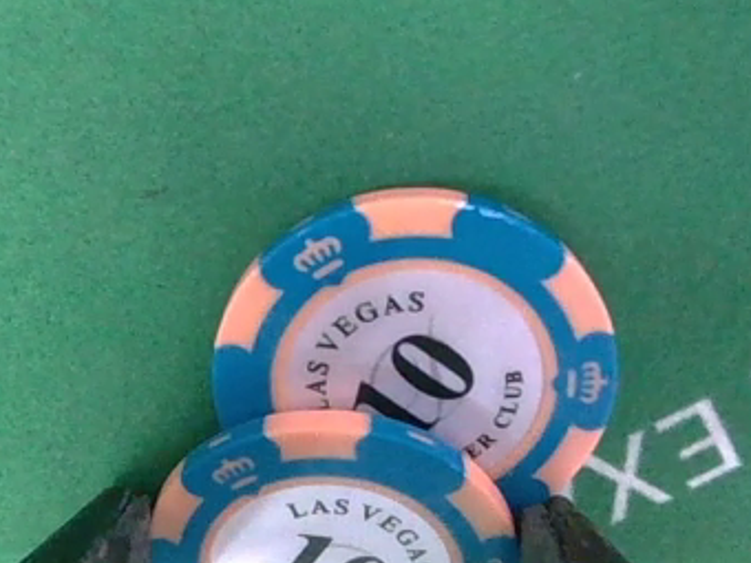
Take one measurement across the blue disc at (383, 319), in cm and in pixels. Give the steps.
Physical size: about 3.8 cm
Edge pixels: (241, 280), (618, 385)
Size in pixels = sqrt((618 - 241)^2 + (385 - 280)^2) = 391 px
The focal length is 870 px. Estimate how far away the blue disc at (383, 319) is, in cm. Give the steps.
Distance from the camera = focal length * physical size / size in pixels = 870 * 3.8 / 391 = 8.5 cm
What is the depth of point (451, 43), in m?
0.078
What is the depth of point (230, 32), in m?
0.077
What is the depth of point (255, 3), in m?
0.076
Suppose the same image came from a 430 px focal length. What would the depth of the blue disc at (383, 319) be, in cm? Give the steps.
Distance from the camera = focal length * physical size / size in pixels = 430 * 3.8 / 391 = 4.2 cm
